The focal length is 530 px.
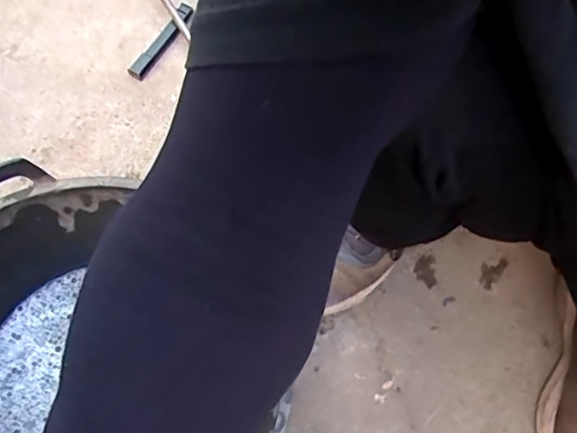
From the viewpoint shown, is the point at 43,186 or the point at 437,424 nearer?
the point at 43,186

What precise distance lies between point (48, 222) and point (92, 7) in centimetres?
39.2

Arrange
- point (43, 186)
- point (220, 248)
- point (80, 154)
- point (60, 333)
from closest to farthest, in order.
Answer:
point (220, 248) < point (43, 186) < point (60, 333) < point (80, 154)

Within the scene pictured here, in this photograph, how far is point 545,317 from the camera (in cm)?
65.1

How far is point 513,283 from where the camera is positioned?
0.667m

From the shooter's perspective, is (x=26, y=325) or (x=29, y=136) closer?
(x=26, y=325)

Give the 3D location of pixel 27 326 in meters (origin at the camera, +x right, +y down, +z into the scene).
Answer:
(-0.288, 0.123, 0.581)

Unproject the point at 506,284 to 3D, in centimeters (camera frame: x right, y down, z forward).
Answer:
(28.0, 8.8, 66.6)

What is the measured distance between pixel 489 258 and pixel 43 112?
62.3 centimetres

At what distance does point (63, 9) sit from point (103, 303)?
745 mm

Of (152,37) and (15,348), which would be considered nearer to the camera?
(15,348)

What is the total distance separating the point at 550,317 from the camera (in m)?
0.650

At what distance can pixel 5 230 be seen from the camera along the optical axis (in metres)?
0.544

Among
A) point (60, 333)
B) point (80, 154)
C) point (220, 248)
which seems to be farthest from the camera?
point (80, 154)

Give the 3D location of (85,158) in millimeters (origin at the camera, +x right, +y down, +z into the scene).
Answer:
(-266, -74, 702)

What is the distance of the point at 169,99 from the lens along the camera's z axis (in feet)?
2.437

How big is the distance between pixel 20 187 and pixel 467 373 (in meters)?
0.536

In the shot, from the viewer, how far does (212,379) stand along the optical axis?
183mm

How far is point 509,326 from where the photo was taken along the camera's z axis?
0.648m

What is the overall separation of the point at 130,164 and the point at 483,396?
528mm

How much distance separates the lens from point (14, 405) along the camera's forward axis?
1.796 ft

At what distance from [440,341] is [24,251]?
489 millimetres

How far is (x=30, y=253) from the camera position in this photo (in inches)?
22.64
